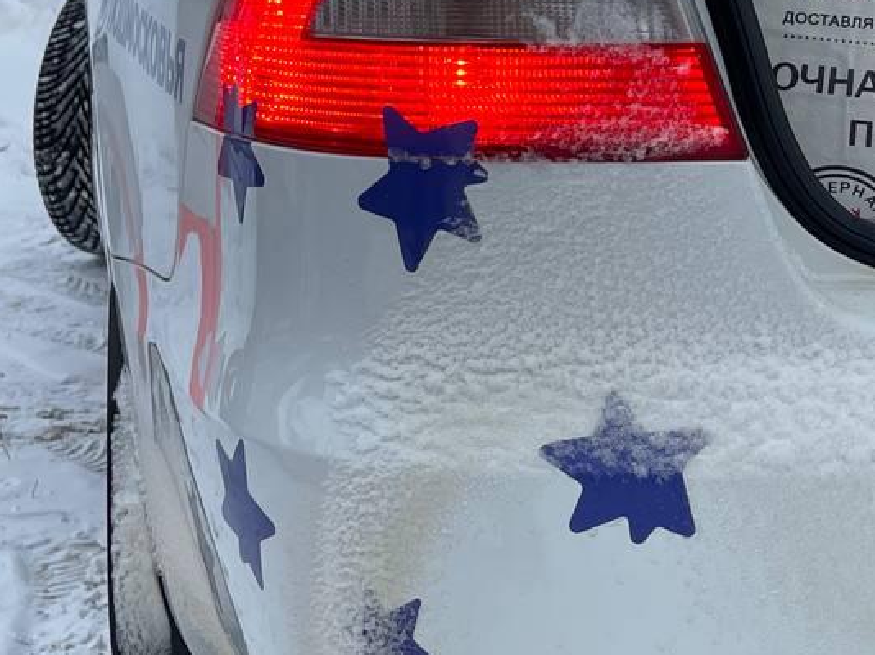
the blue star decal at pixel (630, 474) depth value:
173 centimeters
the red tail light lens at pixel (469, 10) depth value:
177 centimeters
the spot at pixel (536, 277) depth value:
173 centimeters
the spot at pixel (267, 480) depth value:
177 centimeters
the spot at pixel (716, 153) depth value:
177 centimeters
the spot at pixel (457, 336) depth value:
173 centimeters
